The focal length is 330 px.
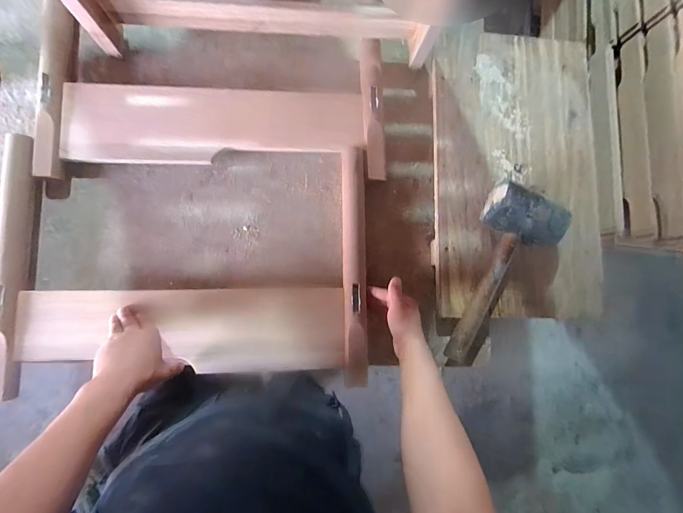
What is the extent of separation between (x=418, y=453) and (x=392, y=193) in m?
0.46

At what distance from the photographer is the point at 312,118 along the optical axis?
2.174 ft

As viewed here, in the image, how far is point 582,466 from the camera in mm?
1362

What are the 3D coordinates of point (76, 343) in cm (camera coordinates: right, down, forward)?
(-46.9, 15.4, 58.0)

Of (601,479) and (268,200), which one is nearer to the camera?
(268,200)

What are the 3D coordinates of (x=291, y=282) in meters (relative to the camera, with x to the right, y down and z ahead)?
(-0.101, 0.053, 0.668)

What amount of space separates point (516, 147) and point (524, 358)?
1.05 meters

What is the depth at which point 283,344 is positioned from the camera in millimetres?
657

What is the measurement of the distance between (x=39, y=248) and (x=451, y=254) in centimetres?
77.0

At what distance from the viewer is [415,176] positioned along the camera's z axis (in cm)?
70.0

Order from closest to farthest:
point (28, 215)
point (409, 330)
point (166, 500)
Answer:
point (166, 500) < point (409, 330) < point (28, 215)

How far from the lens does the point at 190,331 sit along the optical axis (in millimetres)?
589

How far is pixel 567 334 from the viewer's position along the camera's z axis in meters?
1.40

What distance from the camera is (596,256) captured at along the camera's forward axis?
2.155 feet

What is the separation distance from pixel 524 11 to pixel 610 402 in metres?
1.74

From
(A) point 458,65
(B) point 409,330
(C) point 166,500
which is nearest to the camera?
(C) point 166,500

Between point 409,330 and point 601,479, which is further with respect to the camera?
point 601,479

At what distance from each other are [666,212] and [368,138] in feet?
2.69

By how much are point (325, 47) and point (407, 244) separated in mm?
452

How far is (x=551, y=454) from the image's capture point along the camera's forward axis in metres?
1.36

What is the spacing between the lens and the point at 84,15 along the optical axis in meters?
0.55

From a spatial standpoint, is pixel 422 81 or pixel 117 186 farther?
pixel 422 81

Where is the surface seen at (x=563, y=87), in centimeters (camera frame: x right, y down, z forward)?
(48.0, -36.7, 70.9)
